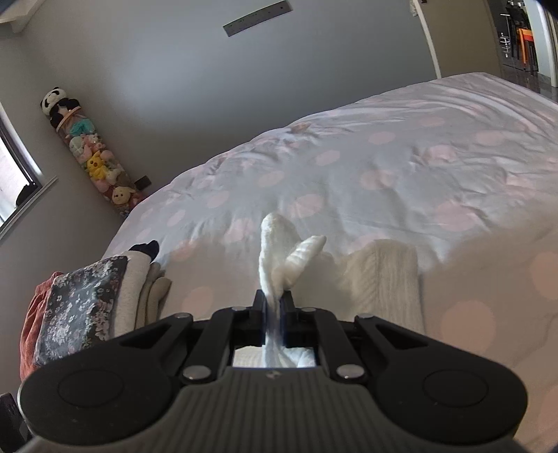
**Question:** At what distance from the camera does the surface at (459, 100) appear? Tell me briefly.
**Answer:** Close to 22.4 in.

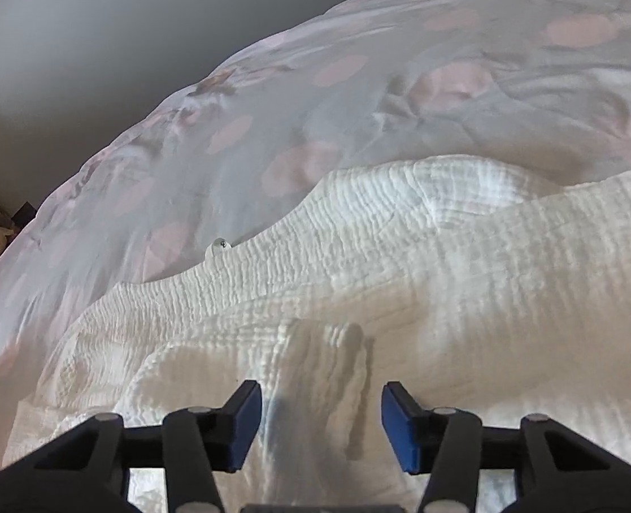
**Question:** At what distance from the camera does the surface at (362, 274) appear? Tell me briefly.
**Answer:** Close to 8.8 in.

